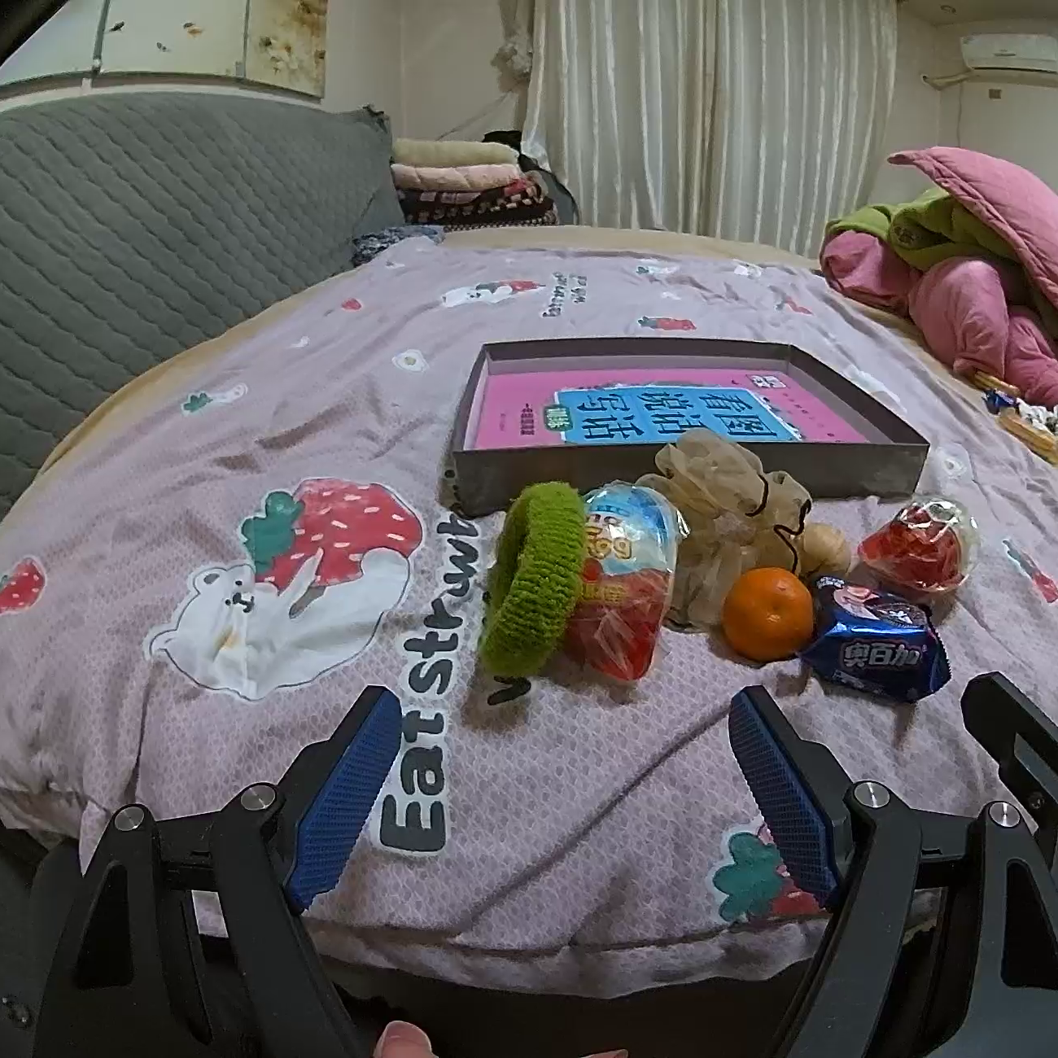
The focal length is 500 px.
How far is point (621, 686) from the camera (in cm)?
18.5
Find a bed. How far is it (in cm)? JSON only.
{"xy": [170, 455], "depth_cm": 31.5}
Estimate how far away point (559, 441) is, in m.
0.32
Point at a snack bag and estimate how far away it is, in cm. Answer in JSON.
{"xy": [627, 585], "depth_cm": 17.5}
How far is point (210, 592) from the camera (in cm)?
21.5
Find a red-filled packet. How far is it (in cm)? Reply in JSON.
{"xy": [921, 546], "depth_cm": 19.7}
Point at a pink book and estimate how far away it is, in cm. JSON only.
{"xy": [658, 409], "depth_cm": 36.2}
